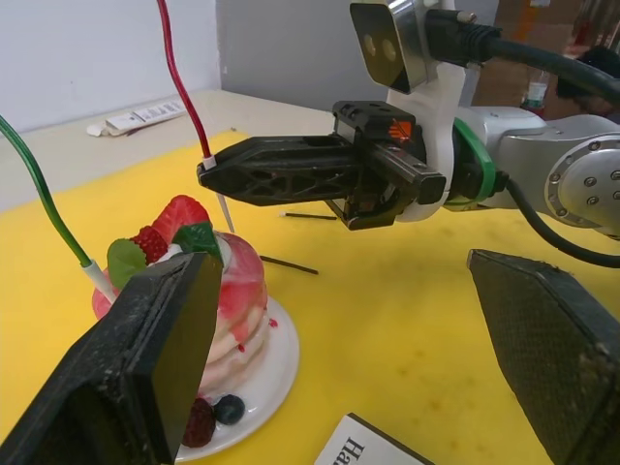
In terms of distance to the camera, which is greater: the spot at (428, 63) or the spot at (429, 263)? The spot at (429, 263)
In terms of distance to the camera, which is greater: the spot at (16, 401) or the spot at (419, 46)? The spot at (16, 401)
In terms of distance to the camera, which is greater: the spot at (204, 304) or the spot at (278, 247)? The spot at (278, 247)
What's the depth to the spot at (513, 301)? Report lengths in cm. 8.1 centimetres
